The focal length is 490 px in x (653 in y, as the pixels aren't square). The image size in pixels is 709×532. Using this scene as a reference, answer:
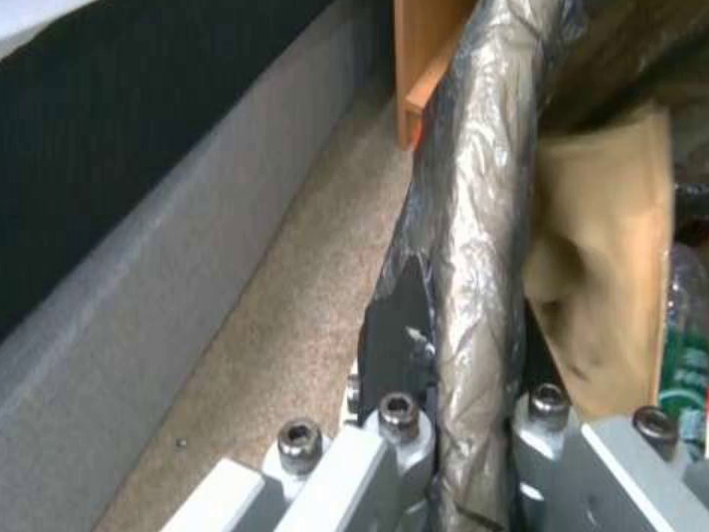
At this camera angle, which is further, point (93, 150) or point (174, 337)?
point (174, 337)

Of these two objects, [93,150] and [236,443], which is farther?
[236,443]

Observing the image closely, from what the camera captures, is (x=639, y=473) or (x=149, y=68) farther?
(x=149, y=68)

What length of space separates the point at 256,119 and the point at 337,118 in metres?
0.18

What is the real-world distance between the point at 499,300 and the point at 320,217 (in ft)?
1.85

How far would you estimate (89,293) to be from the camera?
0.39m

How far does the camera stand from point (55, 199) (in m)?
0.36

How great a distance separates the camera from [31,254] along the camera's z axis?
1.162ft

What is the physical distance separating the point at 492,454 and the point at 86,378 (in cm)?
40.6

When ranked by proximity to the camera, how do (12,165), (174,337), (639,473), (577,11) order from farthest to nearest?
(174,337)
(12,165)
(577,11)
(639,473)

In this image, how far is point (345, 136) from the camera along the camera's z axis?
2.369 feet

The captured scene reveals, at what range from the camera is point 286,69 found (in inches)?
21.21

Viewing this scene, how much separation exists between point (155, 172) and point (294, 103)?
197mm

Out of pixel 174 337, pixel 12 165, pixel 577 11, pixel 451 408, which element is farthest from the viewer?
pixel 174 337

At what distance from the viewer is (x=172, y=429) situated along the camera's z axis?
51.8cm

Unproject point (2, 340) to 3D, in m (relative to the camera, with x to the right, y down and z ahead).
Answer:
(-0.250, 0.040, 0.351)

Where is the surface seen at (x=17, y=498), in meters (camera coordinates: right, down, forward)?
(-0.263, 0.137, 0.381)

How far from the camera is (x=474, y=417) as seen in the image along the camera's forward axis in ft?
0.30

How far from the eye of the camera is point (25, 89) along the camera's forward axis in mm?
313

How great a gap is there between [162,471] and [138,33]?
31.5 centimetres

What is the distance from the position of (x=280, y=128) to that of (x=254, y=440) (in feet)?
0.85

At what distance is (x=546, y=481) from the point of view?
8.9 centimetres

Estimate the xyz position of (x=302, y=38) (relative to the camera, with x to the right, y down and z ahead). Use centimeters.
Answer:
(-5.7, -19.0, 54.8)
